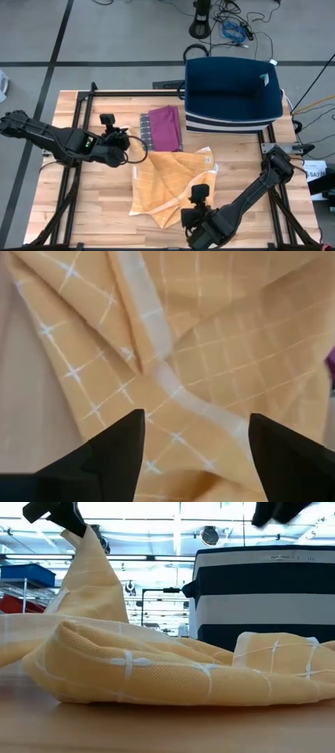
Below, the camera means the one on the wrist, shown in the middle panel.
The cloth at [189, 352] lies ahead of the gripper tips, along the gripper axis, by 15 centimetres.
